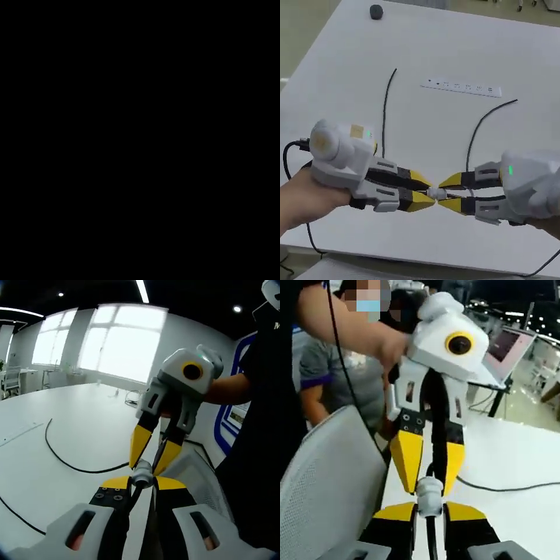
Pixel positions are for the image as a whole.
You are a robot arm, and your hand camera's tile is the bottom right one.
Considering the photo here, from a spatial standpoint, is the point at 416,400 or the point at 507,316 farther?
the point at 507,316

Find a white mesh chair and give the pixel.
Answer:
(323, 495)

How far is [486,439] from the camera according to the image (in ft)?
1.755

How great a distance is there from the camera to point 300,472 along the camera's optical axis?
0.190 meters

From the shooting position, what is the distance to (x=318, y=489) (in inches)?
8.41

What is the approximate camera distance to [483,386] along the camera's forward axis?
56.4cm

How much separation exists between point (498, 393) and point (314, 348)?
0.823 meters

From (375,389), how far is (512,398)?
2957 millimetres

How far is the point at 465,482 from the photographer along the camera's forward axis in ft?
1.255

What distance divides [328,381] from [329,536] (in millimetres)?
567

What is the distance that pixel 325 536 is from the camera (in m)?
0.190

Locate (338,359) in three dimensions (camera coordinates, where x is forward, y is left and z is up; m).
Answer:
(0.562, 0.319, 0.236)

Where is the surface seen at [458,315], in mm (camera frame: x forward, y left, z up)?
(119, -32, 89)

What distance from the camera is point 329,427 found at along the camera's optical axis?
0.835 feet

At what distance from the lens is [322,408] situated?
1.987 feet

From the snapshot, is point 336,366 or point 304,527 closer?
point 304,527

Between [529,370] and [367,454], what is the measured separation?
17.472 feet

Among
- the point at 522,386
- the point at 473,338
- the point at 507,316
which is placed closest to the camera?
the point at 473,338

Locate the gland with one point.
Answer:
(430, 497)
